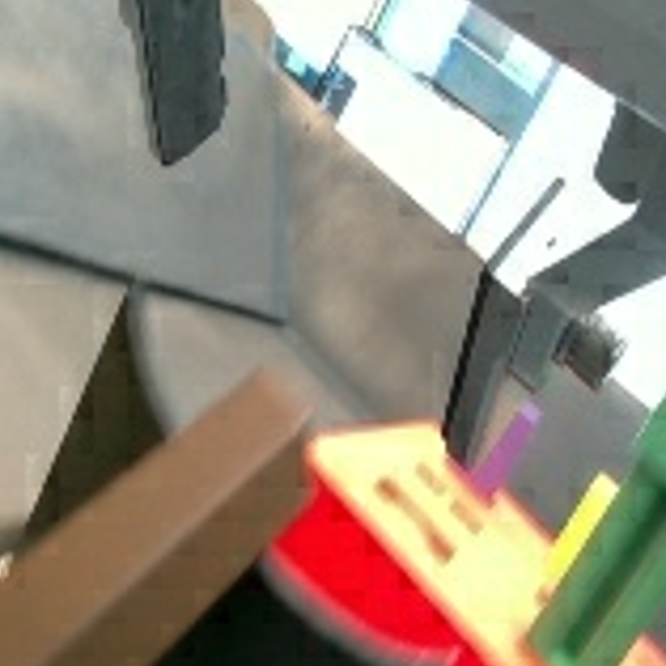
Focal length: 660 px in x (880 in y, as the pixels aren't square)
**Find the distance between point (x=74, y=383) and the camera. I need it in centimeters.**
30.1

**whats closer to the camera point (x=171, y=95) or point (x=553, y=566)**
point (x=171, y=95)

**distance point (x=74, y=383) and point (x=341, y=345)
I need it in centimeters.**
35.3

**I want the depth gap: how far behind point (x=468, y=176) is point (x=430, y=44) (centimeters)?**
120.6

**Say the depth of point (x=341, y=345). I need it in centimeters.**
63.0

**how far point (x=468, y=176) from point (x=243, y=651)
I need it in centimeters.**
227.7

